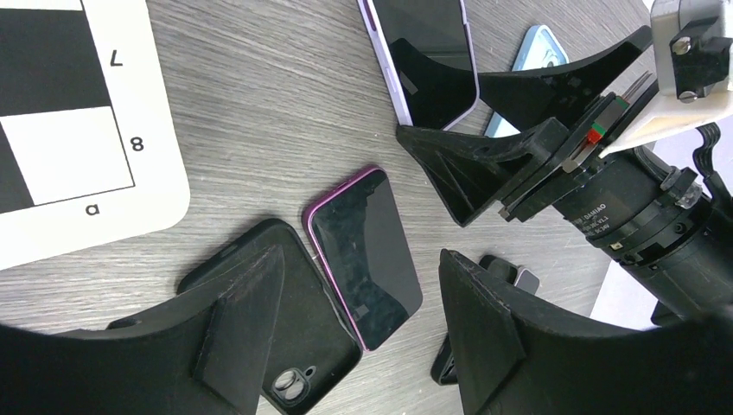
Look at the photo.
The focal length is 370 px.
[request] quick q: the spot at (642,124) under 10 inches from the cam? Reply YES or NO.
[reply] YES.
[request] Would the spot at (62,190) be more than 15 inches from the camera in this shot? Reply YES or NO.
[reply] NO.
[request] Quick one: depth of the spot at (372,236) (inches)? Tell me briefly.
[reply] Its depth is about 10.9 inches.
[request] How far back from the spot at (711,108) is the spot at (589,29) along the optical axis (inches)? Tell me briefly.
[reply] Around 10.1 inches, I think.
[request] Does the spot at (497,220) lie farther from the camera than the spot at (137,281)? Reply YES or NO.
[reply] YES.
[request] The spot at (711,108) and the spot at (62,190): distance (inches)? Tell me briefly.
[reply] roughly 10.5 inches
